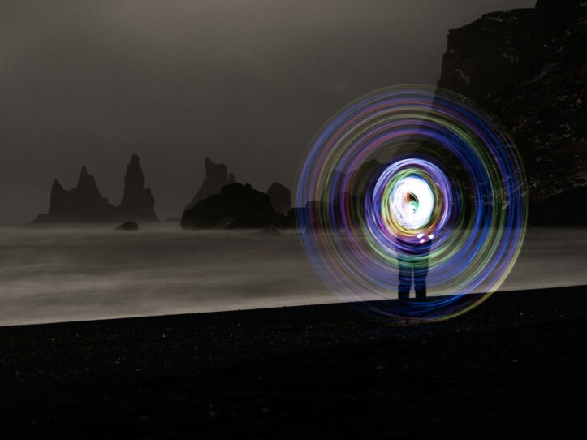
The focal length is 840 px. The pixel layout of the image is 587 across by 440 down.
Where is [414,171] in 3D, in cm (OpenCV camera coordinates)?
(341, -136, 2361)

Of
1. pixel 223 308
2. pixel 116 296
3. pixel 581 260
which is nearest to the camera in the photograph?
pixel 223 308

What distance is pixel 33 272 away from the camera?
69.0 meters

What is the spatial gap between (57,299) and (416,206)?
2529 centimetres

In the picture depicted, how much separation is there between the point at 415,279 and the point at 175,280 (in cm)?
3468

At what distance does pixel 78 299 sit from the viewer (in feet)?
140

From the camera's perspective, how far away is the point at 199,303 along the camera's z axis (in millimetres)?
36862

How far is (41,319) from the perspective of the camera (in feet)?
103

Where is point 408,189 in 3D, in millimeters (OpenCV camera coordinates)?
(3246, -857, 23549)

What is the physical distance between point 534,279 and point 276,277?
1850cm

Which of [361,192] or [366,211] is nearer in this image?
[366,211]

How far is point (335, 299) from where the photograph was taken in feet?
113

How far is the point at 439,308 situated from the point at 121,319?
28.4 feet

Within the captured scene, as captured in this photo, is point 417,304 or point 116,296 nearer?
point 417,304

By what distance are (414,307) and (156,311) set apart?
1273cm

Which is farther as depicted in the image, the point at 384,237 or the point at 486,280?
the point at 486,280

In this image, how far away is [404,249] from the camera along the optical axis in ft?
75.9

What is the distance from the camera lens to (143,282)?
56326 millimetres

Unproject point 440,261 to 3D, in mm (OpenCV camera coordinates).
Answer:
(4486, 1276, 25527)

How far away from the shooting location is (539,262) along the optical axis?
74.1 metres

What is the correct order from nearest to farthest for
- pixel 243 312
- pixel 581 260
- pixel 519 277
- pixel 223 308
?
pixel 243 312 < pixel 223 308 < pixel 519 277 < pixel 581 260

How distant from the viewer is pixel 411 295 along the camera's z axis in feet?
92.3

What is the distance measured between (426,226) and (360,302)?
375 centimetres
